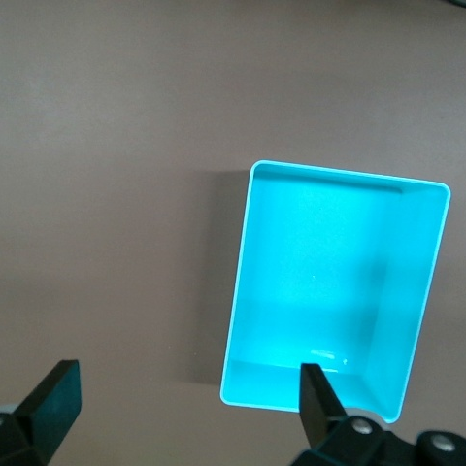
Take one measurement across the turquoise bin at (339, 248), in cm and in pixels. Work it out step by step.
Actual span ≈ 25.3 cm
Edge pixels: (236, 280), (424, 305)
Span in the image = √((424 - 236)² + (305 - 280)²) = 190 px
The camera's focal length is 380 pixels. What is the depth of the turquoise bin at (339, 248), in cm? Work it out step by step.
Distance from the camera = focal length · actual span / span in the image = 380 · 25.3 / 190 = 50.6 cm
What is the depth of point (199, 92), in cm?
53.3
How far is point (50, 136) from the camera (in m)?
0.545
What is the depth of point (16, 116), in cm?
54.1
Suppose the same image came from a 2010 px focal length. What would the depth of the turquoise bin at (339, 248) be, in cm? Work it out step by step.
Distance from the camera = focal length · actual span / span in the image = 2010 · 25.3 / 190 = 267.6 cm
